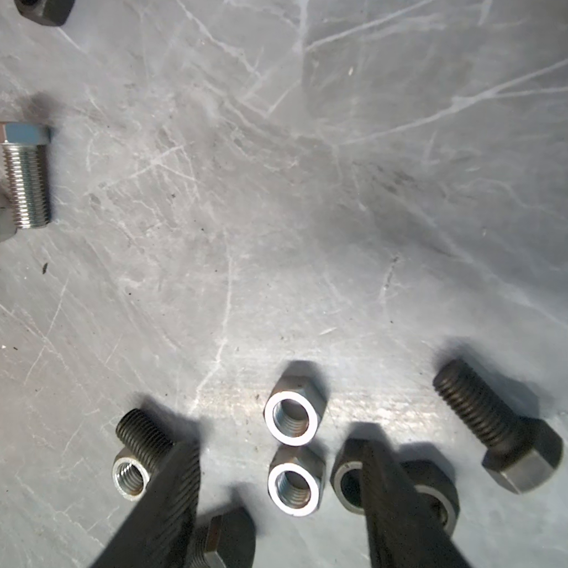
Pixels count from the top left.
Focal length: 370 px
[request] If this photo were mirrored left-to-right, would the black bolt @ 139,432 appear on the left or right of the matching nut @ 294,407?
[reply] right
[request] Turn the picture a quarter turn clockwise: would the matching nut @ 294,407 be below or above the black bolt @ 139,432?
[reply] below
